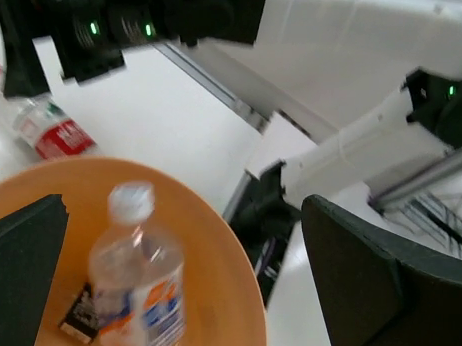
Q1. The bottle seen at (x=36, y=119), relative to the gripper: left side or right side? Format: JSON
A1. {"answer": "left"}

